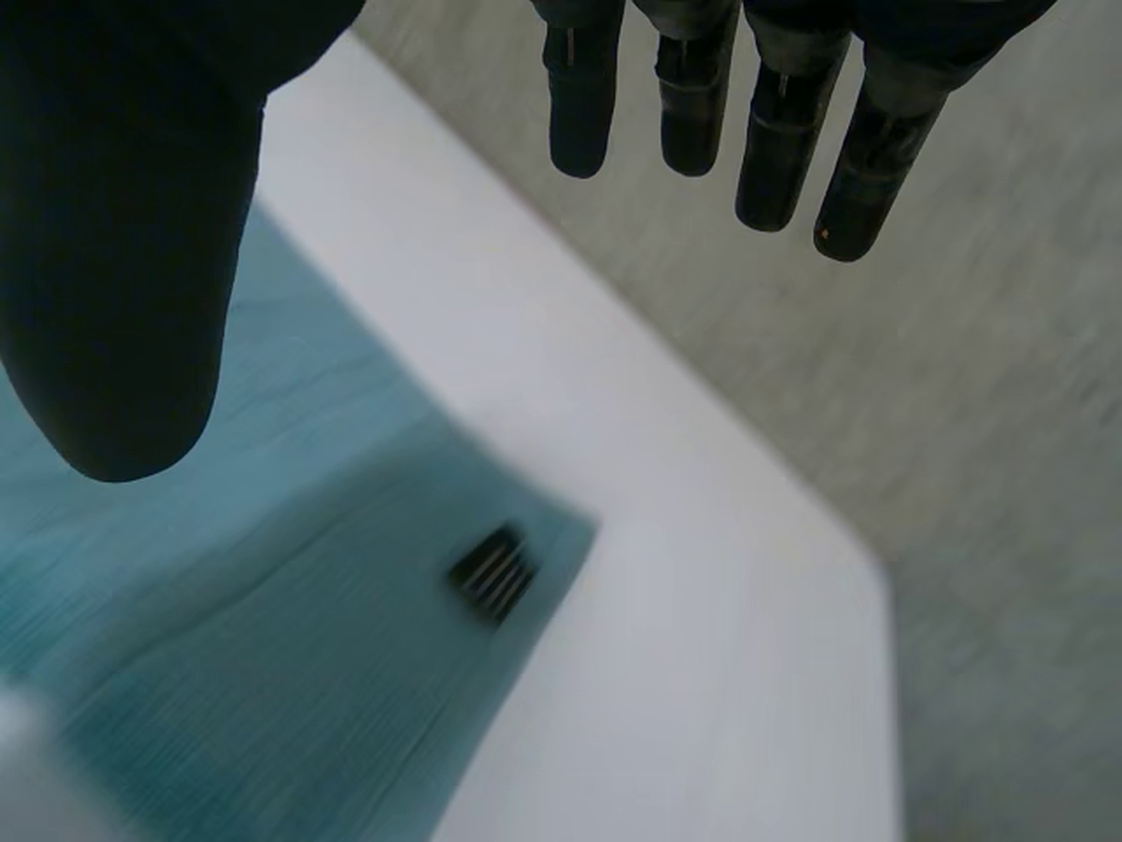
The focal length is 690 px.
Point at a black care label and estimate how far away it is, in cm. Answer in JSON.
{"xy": [493, 574], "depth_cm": 29.6}
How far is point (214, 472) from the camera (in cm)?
24.4
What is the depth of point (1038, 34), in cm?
45.7
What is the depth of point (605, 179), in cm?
59.9
